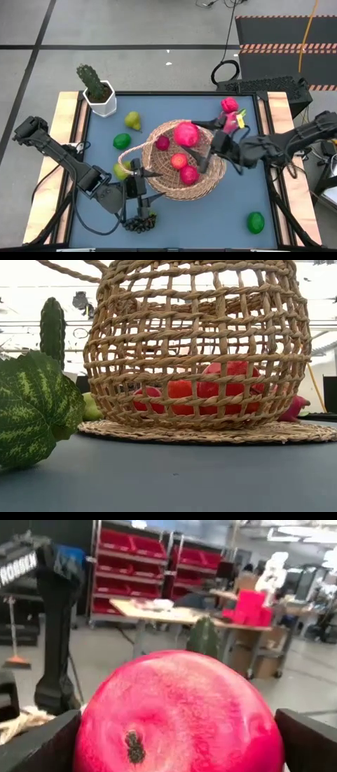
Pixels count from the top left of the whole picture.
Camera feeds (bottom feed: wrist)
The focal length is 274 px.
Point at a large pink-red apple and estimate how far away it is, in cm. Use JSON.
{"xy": [180, 741], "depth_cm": 8.2}
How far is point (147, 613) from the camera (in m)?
2.589
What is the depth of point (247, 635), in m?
3.441
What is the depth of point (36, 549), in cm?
39.9
